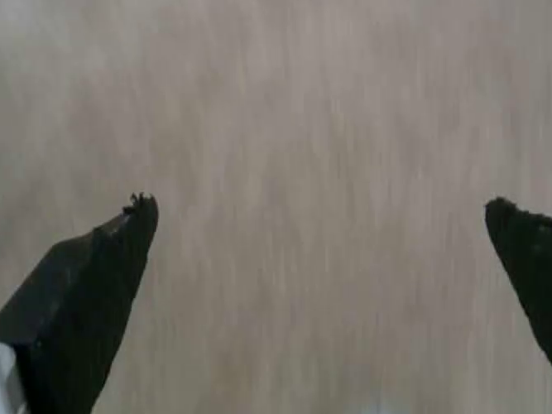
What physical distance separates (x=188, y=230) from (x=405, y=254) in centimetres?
24.5

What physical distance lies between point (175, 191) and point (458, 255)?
33.4 cm

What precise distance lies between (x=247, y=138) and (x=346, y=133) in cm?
13.5

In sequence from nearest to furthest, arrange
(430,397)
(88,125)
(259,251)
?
(430,397) < (259,251) < (88,125)

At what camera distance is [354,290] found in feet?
1.390

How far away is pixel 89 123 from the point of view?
0.528 meters

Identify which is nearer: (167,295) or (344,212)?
(167,295)

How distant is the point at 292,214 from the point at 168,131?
187mm

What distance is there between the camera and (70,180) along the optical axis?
1.561 ft

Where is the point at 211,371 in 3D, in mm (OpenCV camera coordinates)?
(-59, 113, 370)

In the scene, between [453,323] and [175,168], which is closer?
[453,323]

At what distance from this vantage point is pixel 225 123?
1.778 ft

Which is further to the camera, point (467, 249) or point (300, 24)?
point (300, 24)

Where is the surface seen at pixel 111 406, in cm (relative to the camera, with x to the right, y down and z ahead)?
(-14.1, 12.9, 34.8)

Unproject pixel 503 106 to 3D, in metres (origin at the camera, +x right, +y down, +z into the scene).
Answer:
(0.320, -0.106, 0.553)

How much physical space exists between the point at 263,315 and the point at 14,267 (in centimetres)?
25.5

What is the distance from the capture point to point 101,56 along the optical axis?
59.9 centimetres

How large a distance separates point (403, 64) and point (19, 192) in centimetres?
50.0

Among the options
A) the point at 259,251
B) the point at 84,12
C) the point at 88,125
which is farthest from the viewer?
the point at 84,12

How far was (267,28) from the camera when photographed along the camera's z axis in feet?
1.930

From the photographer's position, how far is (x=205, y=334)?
388 mm

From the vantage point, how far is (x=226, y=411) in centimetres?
35.3

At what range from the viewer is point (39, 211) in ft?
1.480
